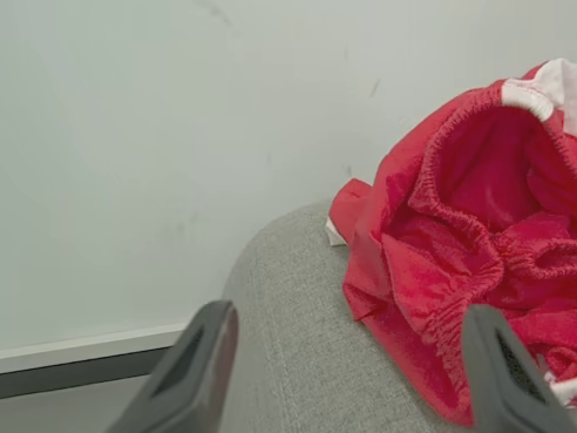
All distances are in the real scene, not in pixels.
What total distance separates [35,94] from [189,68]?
14.6 centimetres

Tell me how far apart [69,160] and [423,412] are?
1.640 feet

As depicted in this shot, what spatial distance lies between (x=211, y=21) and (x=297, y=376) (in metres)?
0.41

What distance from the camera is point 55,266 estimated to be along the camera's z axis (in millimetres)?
667

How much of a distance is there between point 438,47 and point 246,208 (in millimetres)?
274

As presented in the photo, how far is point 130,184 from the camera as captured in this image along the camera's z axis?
640 millimetres

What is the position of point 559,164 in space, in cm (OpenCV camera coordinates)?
(10.7, -2.1, 21.9)

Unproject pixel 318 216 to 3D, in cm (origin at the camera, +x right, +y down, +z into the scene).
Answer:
(2.0, 0.0, 39.5)

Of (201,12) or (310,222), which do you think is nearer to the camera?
(310,222)

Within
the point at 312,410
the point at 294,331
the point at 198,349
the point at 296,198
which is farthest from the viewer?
the point at 296,198

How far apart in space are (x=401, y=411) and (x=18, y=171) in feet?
1.69

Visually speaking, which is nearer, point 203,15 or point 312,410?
point 312,410

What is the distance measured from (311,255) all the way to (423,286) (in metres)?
0.13

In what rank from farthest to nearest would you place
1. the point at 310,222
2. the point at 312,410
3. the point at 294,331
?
1. the point at 310,222
2. the point at 294,331
3. the point at 312,410

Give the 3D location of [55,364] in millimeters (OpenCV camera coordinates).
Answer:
(-285, 182, 716)

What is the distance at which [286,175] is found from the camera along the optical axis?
66.1 centimetres

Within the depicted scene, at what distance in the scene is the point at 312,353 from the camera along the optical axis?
27.9 cm

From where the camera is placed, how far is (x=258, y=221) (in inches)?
26.84

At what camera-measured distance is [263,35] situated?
23.28 inches

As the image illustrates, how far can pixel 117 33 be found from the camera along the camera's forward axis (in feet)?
1.88

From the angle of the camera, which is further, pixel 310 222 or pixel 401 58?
pixel 401 58

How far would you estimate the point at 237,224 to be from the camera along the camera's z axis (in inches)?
26.75

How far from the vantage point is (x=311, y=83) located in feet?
2.03
